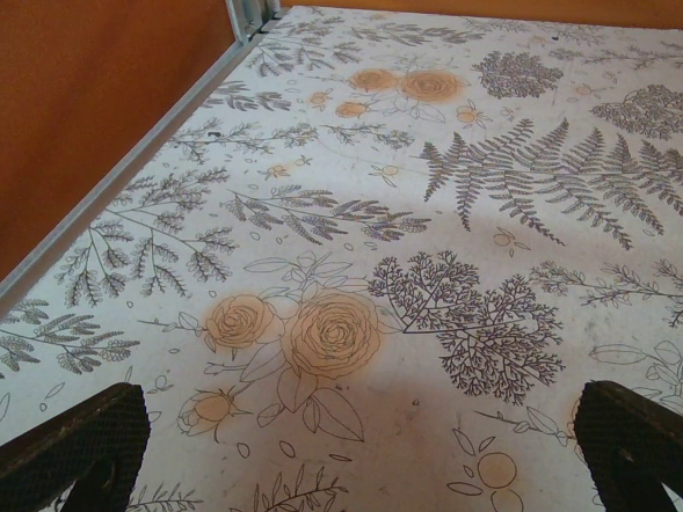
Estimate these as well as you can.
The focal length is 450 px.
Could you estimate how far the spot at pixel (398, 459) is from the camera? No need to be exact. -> About 15 cm from the camera.
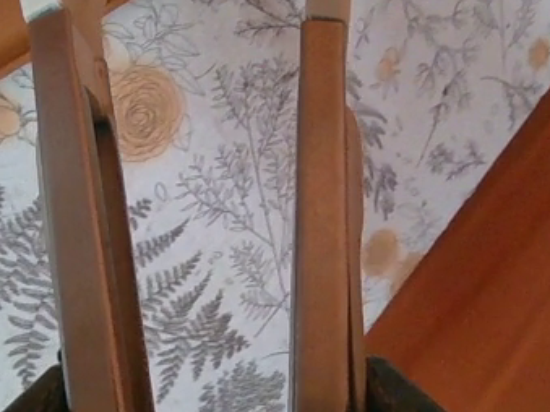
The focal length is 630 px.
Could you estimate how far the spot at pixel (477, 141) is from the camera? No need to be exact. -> About 39 cm from the camera.
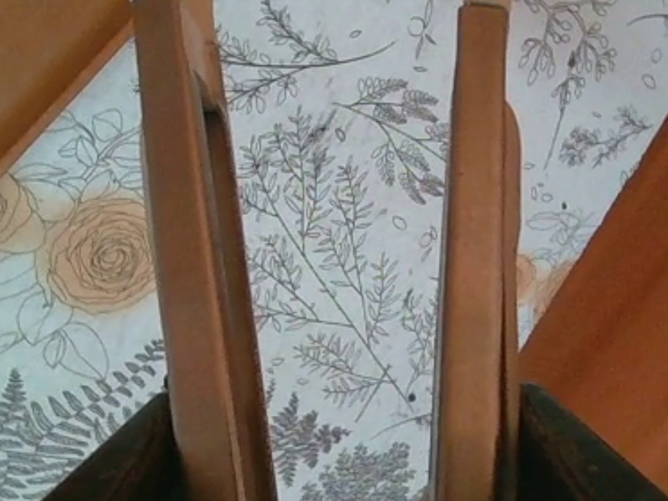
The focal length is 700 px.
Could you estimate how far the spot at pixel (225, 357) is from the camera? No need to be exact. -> About 8 cm from the camera.
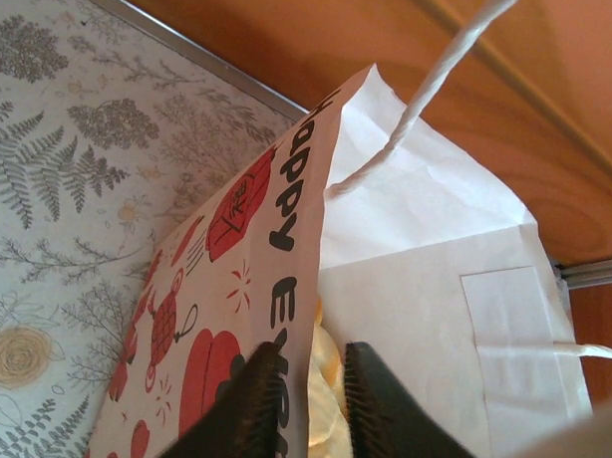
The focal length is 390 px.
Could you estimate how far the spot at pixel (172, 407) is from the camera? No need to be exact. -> About 17 cm from the camera.
